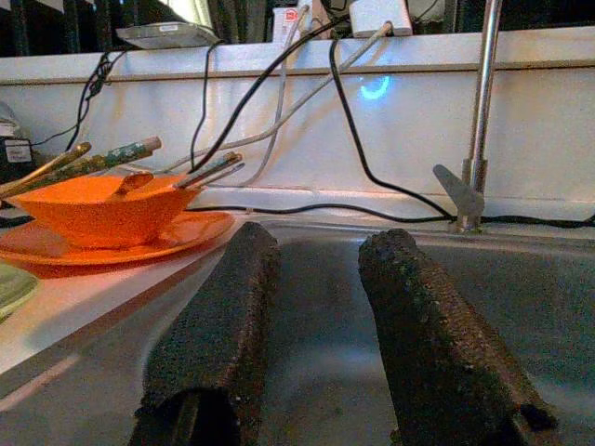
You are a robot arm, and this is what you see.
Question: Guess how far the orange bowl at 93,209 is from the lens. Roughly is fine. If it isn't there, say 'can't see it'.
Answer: About 31 centimetres

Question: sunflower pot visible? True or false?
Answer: False

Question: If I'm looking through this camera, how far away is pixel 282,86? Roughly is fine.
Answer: About 49 centimetres

